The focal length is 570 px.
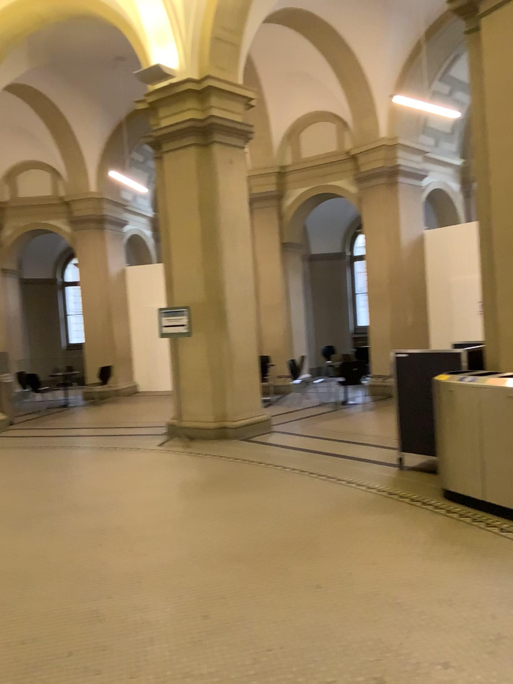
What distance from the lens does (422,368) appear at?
486 cm

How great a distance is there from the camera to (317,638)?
2.75 metres

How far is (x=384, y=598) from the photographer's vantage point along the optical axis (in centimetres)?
308

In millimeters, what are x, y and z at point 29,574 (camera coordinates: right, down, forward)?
(-1475, 1516, 3686)

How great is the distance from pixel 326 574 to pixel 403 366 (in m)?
2.13

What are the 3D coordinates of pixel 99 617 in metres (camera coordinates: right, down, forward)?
(-0.86, 1.50, 3.09)

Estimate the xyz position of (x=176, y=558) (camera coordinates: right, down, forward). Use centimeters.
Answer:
(-54, 144, 377)

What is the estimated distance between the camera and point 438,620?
284 centimetres

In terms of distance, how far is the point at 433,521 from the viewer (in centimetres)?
414

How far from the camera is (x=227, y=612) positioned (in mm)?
3045

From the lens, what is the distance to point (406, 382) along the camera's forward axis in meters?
4.98

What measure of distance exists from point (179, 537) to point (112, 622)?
1.14m

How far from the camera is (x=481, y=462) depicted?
4242 mm

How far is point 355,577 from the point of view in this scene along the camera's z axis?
3.34 metres
